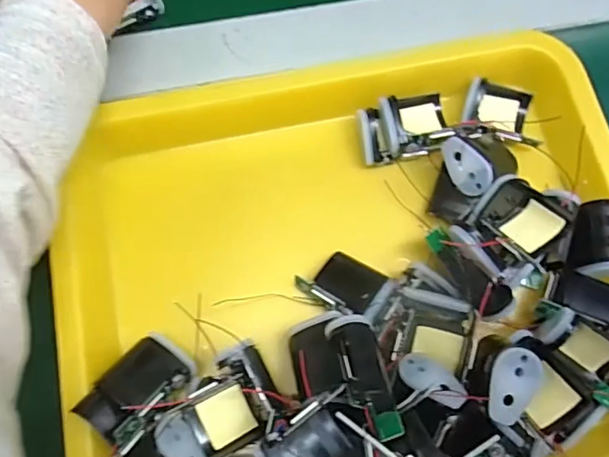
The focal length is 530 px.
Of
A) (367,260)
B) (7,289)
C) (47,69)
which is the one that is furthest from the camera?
(367,260)

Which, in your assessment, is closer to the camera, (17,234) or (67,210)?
(17,234)

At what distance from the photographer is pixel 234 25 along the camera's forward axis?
1.234 ft

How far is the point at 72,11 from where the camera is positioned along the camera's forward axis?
281mm

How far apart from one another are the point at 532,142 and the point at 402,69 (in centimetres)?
9.5

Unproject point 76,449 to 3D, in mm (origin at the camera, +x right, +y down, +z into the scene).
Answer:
(-114, 111, 268)

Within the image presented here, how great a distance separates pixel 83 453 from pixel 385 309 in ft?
0.562

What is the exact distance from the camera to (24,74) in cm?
25.2

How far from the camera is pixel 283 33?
0.371m

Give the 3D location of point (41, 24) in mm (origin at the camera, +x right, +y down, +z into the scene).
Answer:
(-131, -102, 266)

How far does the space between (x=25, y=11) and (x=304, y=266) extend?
0.202 meters

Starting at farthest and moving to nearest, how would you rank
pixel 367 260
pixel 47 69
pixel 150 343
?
pixel 367 260 > pixel 150 343 > pixel 47 69

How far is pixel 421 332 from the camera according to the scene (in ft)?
0.949

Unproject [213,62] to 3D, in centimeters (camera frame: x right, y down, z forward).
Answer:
(-6.3, -11.4, 36.9)

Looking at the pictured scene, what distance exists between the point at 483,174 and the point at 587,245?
73 mm

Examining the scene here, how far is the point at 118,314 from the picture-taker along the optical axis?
0.312 metres

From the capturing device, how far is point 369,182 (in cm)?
33.8

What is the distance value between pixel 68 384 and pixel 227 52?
0.767 feet

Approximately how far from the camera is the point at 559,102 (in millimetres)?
336

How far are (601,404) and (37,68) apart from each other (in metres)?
0.333

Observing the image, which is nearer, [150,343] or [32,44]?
[32,44]

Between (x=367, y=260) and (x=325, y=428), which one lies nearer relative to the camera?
(x=325, y=428)

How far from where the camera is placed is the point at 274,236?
1.106 ft
